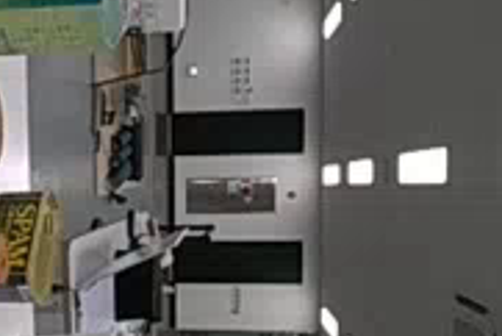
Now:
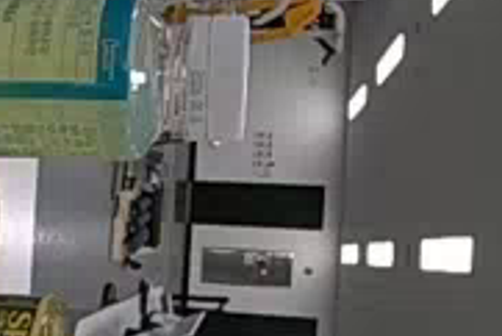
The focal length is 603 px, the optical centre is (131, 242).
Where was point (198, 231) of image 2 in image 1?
[180, 164]
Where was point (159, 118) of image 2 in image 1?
[125, 17]
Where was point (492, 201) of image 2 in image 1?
[465, 110]
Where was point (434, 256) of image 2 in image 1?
[411, 170]
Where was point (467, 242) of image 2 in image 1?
[442, 153]
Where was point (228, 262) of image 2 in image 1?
[212, 191]
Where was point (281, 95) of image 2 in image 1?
[256, 19]
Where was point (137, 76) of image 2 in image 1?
out of view
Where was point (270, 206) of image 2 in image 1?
[250, 133]
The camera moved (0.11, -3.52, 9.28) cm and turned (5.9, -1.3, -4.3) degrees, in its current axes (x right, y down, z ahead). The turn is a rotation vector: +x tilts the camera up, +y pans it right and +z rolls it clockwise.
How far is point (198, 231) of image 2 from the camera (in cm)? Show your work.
Same point in image 1: (180, 164)
Lens distortion: small
With the camera's turn undone = (180, 164) rotated by (-5.9, 1.3, 4.3) degrees = (197, 231)
Disparity in x = 197 − 198 = -1 px, too small to triangulate
Estimated depth ≈ 964.9 cm
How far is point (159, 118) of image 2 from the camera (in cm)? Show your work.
Same point in image 1: (125, 17)
Lens distortion: small
With the camera's turn undone = (125, 17) rotated by (-5.9, 1.3, 4.3) degrees = (153, 86)
Disparity in y = 86 − 118 = -32 px
Pixels from centre = 86 − 242 = -156 px
Depth = (focal length × move down − pixels from centre × move ahead) / disparity = (603 × (-3.52) − (-156) × 9.28) / (-32) = (-2122.56 − (-1447.68)) / (-32) = -674.88 / (-32) = 21.1 cm
